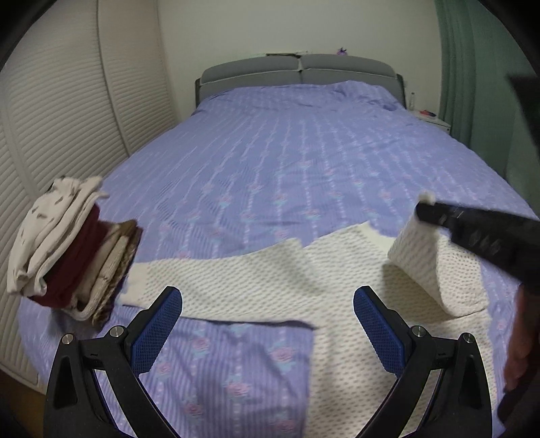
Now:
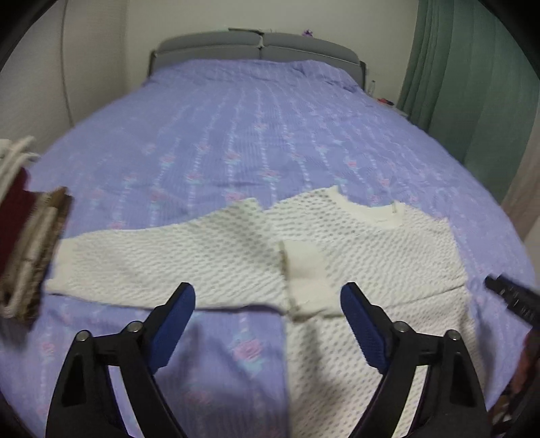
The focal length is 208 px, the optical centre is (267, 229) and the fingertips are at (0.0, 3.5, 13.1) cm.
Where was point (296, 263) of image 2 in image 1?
[328, 289]
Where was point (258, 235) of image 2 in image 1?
[298, 267]
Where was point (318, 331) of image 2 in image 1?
[339, 343]
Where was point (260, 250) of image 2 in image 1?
[299, 279]
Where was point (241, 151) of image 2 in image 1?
[288, 191]
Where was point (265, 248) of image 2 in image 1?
[304, 277]
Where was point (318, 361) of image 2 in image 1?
[335, 367]
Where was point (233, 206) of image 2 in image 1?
[279, 244]
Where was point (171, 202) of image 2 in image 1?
[229, 238]
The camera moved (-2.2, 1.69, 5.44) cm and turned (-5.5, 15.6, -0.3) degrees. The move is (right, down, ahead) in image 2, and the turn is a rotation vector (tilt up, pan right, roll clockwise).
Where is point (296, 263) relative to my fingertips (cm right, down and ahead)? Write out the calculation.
Same point in image 1: (328, 289)
Lens distortion: too large to triangulate
Depth by eye ≈ 19.4 cm
Right of the camera = (x − centre x) × depth ÷ focal length = (296 − 267) × 19.4 ÷ 208 = 2.7 cm
Down from the camera = (y − centre y) × depth ÷ focal length = (263 − 229) × 19.4 ÷ 208 = 3.2 cm
From the fingertips = (right, down, depth) − fingertips = (2.7, 3.2, 19.4) − (0.0, 3.5, 13.1) = (2.7, -0.3, 6.3) cm
Between the fingers? no
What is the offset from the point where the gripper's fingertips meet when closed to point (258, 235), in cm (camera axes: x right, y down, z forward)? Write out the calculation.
Same point in image 1: (298, 267)
Lens distortion: small
With the camera's turn undone = (298, 267) rotated by (5.5, -15.6, 0.3) degrees = (241, 246)
Disparity in x = 241 − 258 = -17 px
Pixels from centre = 241 − 267 = -26 px
Depth = (focal length × move right − pixels from centre × move ahead) ÷ disparity = (208 × (-2.2) − (-26) × 5.44) ÷ (-17) = (-457.6 − (-141.44)) ÷ (-17) = -316.16 ÷ (-17) = 18.6 cm
Right of the camera = (x − centre x) × depth ÷ focal length = (258 − 267) × 18.6 ÷ 208 = -0.8 cm
Down from the camera = (y − centre y) × depth ÷ focal length = (235 − 229) × 18.6 ÷ 208 = 0.5 cm
From the fingertips = (right, down, depth) − fingertips = (-0.8, 0.5, 18.6) − (0.0, 3.5, 13.1) = (-0.8, -3.0, 5.5) cm
Between the fingers? no
